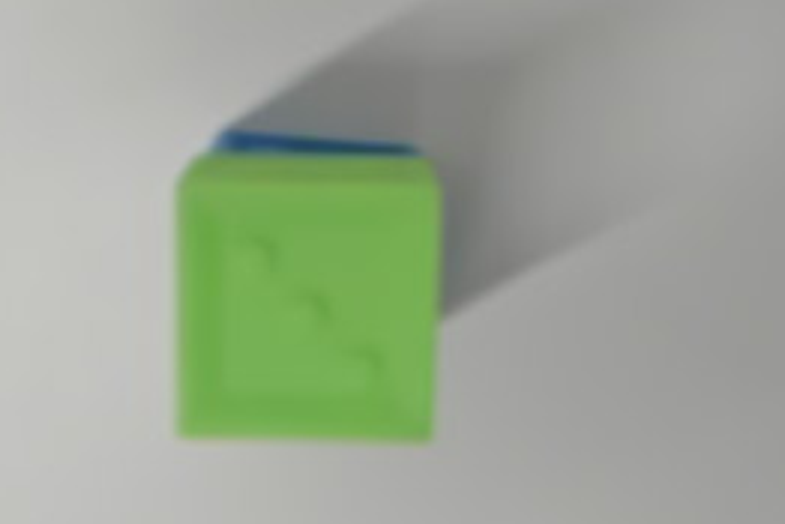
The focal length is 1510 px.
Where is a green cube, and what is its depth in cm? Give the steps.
Location: (307, 253)
Edge pixels: (181, 296), (438, 296)
Size in the image = 438 − 181 = 257 px
True size ≈ 5.2 cm
Distance from the camera = focal length × true size / size in the image = 1510 × 5.2 / 257 = 30.6 cm
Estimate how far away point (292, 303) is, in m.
0.309
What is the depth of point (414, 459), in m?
0.427
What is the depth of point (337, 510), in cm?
43.2
